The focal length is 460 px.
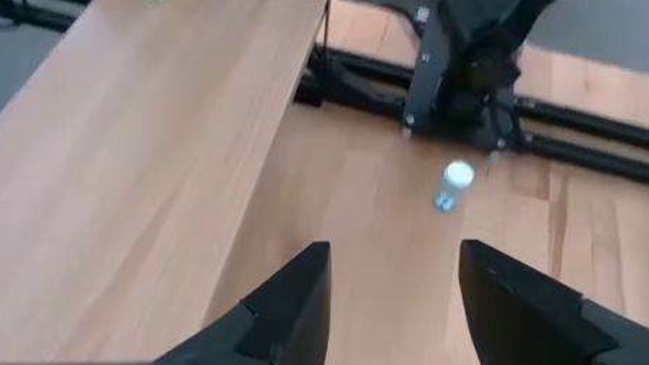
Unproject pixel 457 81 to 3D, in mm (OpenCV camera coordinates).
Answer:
(147, -111, 499)

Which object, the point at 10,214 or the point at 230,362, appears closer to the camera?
the point at 230,362

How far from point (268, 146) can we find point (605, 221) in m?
0.391

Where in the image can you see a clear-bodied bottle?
(452, 187)

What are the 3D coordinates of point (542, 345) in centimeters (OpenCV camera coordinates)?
(3.3, 2.5, 6.7)

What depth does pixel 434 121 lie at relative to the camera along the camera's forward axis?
52.8 centimetres

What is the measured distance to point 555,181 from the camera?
519 mm

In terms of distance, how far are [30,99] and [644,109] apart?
68.5 cm

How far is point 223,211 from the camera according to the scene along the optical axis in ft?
1.048

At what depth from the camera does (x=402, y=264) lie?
459 mm

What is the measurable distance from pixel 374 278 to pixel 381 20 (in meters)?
0.379

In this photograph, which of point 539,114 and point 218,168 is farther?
point 539,114

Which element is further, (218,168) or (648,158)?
(648,158)

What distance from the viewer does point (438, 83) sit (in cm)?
54.6

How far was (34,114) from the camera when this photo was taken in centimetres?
35.3

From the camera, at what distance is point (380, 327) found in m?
0.427

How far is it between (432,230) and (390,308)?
0.321 feet

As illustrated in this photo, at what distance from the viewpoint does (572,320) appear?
0.210 ft
